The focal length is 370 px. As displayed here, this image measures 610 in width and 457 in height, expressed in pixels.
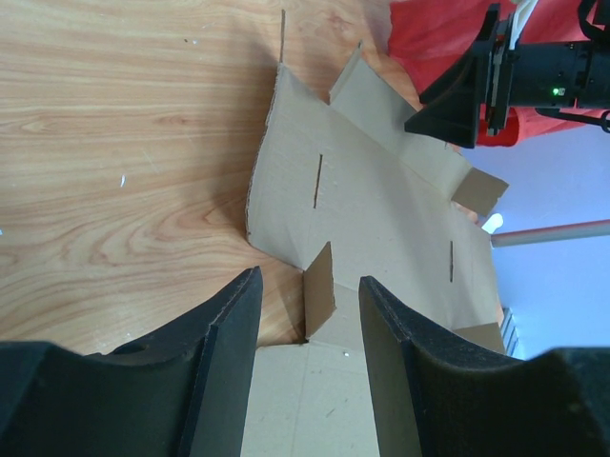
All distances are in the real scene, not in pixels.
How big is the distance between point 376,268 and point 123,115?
0.275 m

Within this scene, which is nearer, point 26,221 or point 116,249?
point 26,221

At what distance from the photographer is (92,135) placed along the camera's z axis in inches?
8.04

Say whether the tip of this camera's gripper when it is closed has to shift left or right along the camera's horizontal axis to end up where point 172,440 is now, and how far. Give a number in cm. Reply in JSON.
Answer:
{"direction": "left", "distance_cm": 2.3}

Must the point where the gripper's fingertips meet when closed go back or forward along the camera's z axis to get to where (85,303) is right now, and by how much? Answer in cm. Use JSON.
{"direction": "forward", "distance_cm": 3.8}

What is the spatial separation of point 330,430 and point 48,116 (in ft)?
0.978

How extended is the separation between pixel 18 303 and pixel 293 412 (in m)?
0.197

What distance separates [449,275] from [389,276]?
133 millimetres

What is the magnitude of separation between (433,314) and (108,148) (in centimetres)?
38.6

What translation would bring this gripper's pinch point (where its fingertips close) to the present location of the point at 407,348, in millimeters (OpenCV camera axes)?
(21, 6, -73)

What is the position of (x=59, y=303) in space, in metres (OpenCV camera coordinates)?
(-0.122, 0.035, 0.179)

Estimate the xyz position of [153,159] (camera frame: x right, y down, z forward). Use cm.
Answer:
(-9.8, -4.5, 23.0)

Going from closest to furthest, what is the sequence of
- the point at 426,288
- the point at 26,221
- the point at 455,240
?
the point at 26,221 < the point at 426,288 < the point at 455,240

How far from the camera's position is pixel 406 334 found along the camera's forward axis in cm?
8.5

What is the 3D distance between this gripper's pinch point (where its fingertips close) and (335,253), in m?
0.211

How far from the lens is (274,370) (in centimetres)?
27.5

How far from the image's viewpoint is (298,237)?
32.3 cm

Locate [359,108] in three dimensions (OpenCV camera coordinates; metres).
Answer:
(0.054, -0.136, 0.408)

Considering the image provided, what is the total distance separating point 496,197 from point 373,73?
0.253 metres

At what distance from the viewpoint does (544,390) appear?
1.41 inches

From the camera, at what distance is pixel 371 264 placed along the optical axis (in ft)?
1.295

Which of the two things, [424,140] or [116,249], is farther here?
[424,140]

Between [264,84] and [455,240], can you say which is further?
[455,240]

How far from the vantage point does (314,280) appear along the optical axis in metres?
0.306

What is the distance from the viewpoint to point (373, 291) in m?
0.119

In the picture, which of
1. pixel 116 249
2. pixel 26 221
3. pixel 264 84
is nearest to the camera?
pixel 26 221

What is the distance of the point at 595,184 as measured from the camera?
0.680 meters
